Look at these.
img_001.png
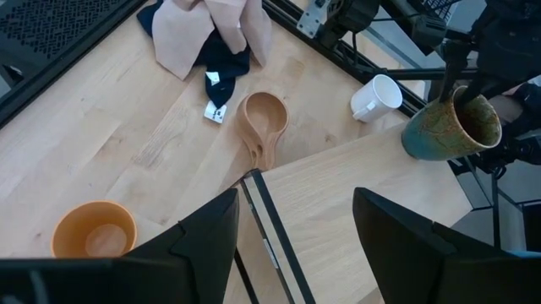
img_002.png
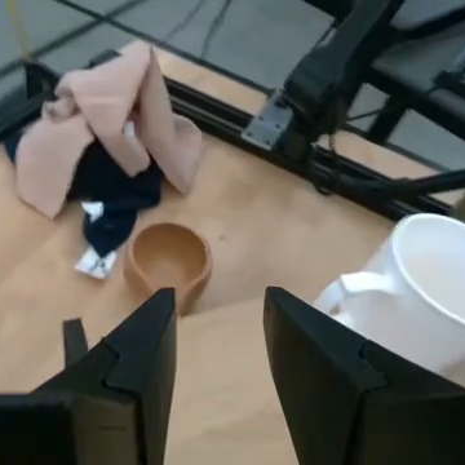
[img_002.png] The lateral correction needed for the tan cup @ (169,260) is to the left.
